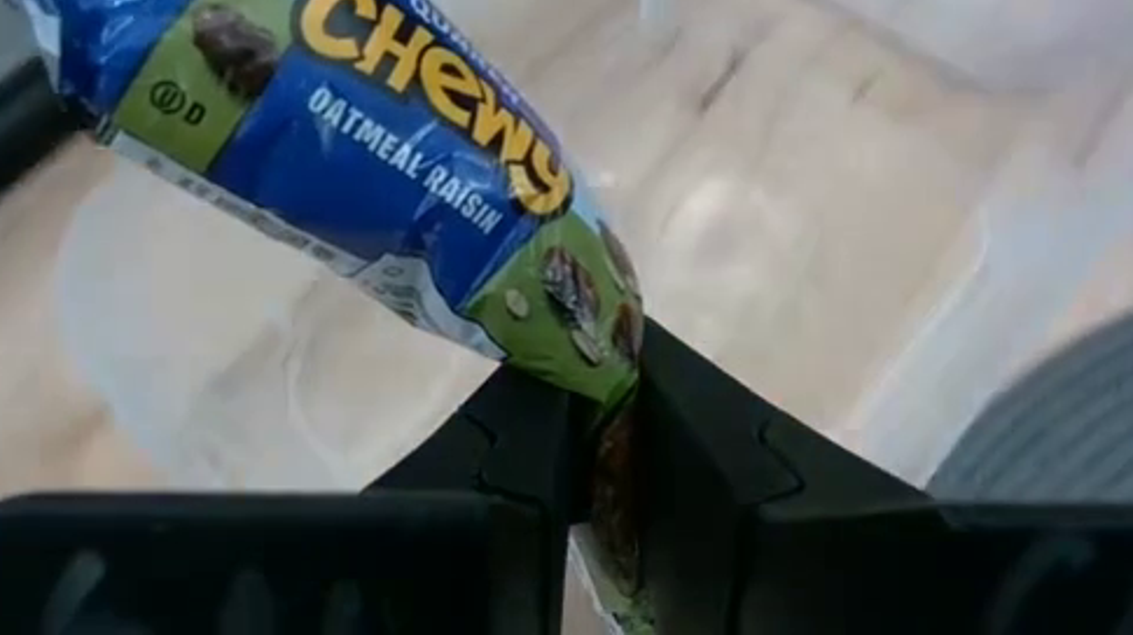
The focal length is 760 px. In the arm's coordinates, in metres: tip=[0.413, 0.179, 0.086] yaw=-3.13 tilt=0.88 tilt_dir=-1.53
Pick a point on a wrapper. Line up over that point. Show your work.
Wrapper: at (269, 71)
Spot straight below the gripper: (602, 354)
Offset right in the image ≈ -0.032 m
Offset up in the image ≈ 0.006 m
Image right, in the arm's axes = (cos(yaw), sin(yaw)) = (cos(-3.13), sin(-3.13)) = (-1.000, -0.012)
Image up, in the arm's axes = (-sin(yaw), cos(yaw)) = (0.012, -1.000)
Move = offset right · image right + offset up · image up = -0.032 · (-1.000, -0.012) + 0.006 · (0.012, -1.000) = (0.032, -0.006) m
Goal = tip + move = (0.413, 0.179) + (0.032, -0.006) = (0.445, 0.173) m
Length of the move = √(0.032² + (-0.006)²) = 0.033 m
Lined up already (within 0.02 m)? 0.033 ≥ 0.02, so no
